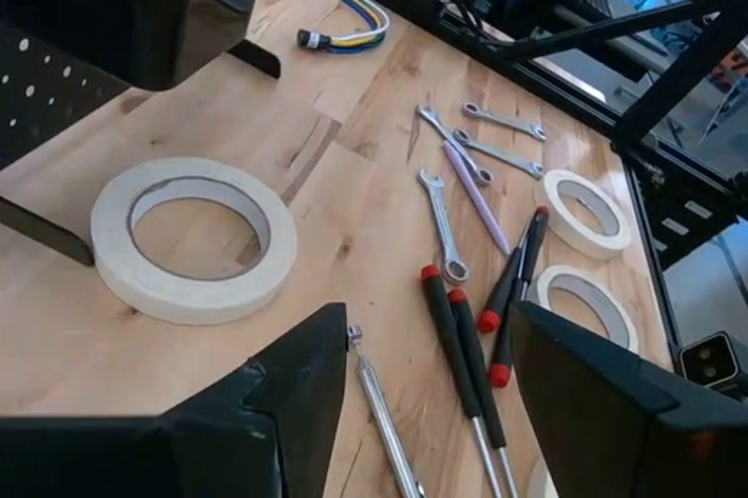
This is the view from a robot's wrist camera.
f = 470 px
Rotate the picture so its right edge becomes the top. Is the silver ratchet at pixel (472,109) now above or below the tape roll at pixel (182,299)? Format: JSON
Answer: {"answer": "above"}
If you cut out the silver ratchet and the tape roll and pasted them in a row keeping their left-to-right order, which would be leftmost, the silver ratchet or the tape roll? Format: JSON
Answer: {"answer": "the tape roll"}
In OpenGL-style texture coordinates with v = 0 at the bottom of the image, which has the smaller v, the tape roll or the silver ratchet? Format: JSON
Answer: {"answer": "the tape roll"}
